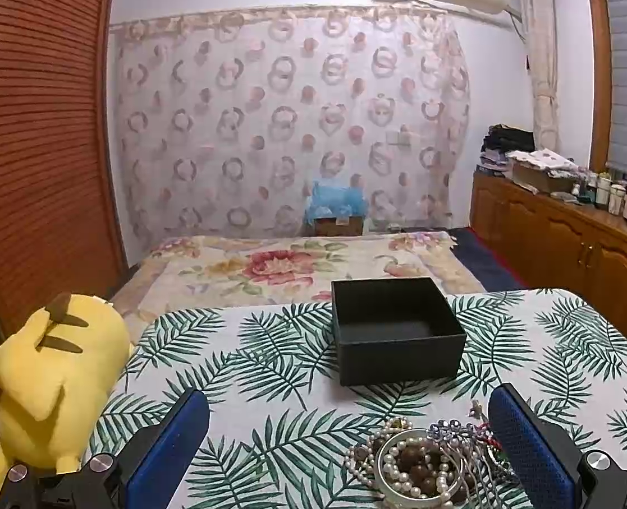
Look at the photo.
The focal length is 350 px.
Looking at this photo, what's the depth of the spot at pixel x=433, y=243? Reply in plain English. Its depth is about 1.49 m.
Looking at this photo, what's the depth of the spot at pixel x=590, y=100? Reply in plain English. Its depth is about 1.42 m.
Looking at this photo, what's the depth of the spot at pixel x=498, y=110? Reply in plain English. Its depth is about 2.06 m.
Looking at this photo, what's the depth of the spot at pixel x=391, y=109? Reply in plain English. Its depth is about 2.05 m.
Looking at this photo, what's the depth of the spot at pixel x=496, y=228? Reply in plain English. Its depth is about 2.00 m.
